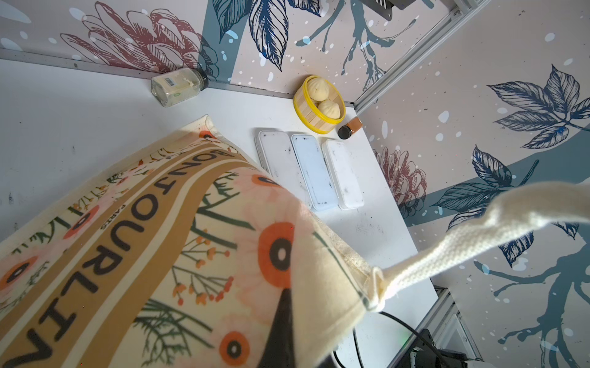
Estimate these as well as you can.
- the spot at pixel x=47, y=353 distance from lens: 0.111 meters
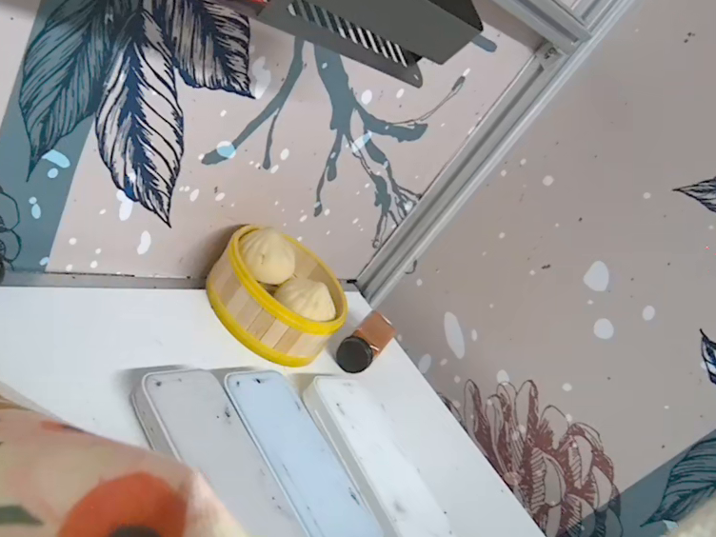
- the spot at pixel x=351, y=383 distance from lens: 0.752 meters
